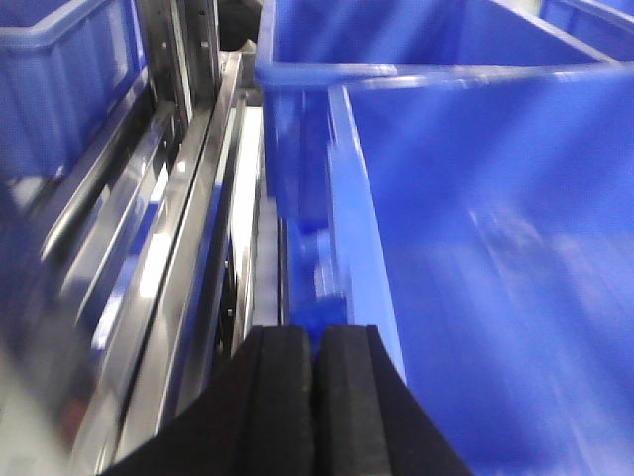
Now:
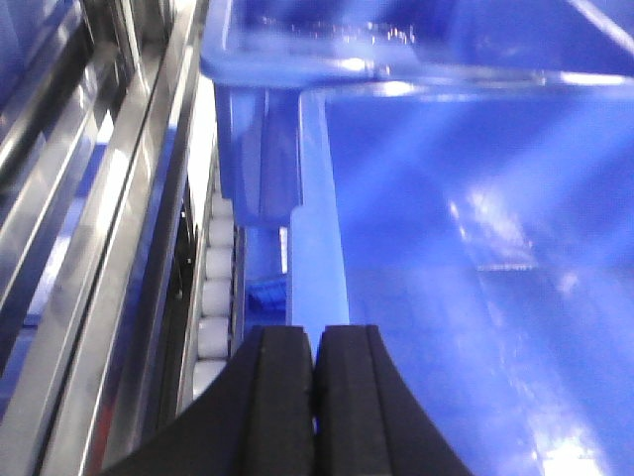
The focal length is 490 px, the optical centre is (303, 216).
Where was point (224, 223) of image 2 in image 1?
[270, 220]
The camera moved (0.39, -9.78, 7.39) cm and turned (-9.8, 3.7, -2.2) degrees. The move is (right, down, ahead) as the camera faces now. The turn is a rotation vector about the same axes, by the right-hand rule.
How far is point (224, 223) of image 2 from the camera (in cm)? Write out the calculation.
Same point in image 1: (270, 220)
Lens distortion: small
With the camera's turn undone = (270, 220) rotated by (9.8, -3.7, 2.2) degrees = (239, 133)
Shift in y = 133 − 223 = -90 px
Pixels from centre = 133 − 216 = -83 px
Depth = (focal length × move down − pixels from centre × move ahead) / shift = (490 × (-9.78) − (-83) × 7.39) / (-90) = (-4792.2 − (-613.37)) / (-90) = -4178.83 / (-90) = 46.4 cm
